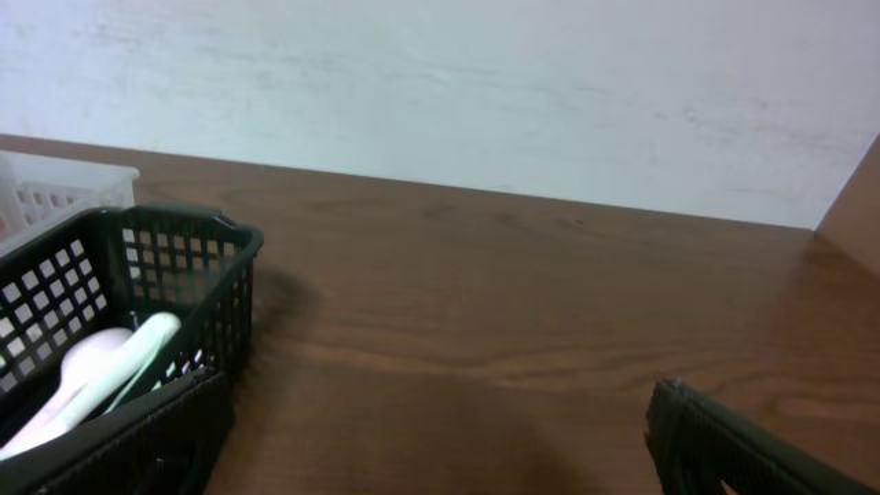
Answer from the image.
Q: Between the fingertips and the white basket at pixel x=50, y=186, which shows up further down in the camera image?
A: the fingertips
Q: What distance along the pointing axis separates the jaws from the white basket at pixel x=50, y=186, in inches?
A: 10.2 in
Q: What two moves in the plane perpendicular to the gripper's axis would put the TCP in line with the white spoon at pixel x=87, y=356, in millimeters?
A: left by 224 mm, down by 111 mm
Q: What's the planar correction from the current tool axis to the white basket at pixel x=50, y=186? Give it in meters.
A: left by 0.303 m, down by 0.030 m
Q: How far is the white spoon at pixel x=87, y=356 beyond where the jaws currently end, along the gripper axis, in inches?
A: 6.1 in
